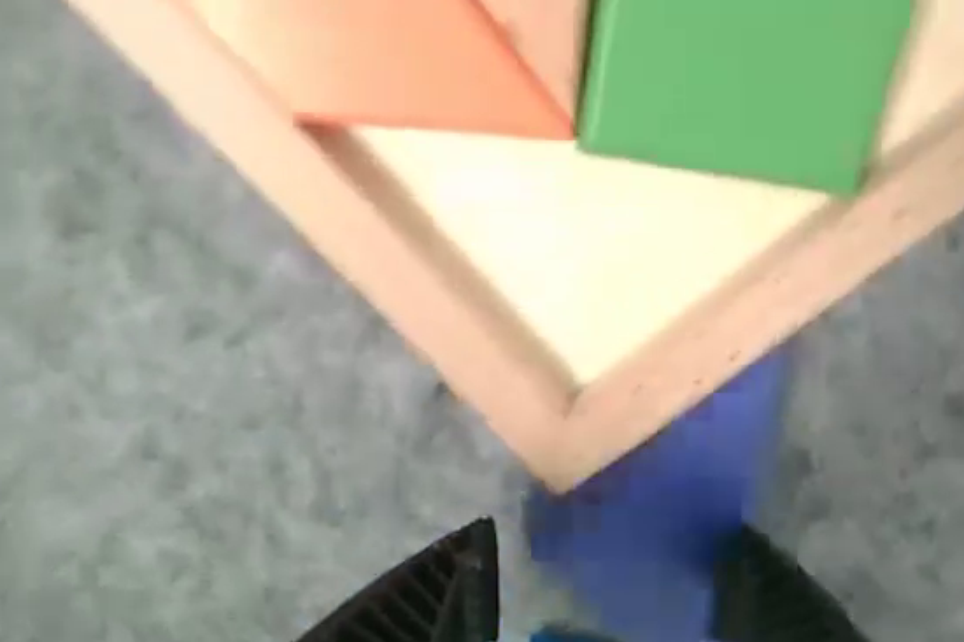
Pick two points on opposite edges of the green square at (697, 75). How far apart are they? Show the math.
Real span ≈ 3.7 cm
Edges: (584, 61), (885, 99)
Span in pixels = √((885 - 584)² + (99 - 61)²) = 303 px
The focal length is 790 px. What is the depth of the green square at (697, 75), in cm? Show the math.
Depth = focal length × real span / span in pixels = 790 × 3.7 / 303 = 9.6 cm
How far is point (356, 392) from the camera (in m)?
0.125
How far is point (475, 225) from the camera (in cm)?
11.1
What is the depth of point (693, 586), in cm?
12.8
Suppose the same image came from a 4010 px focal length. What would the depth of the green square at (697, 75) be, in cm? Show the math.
Depth = focal length × real span / span in pixels = 4010 × 3.7 / 303 = 49.0 cm
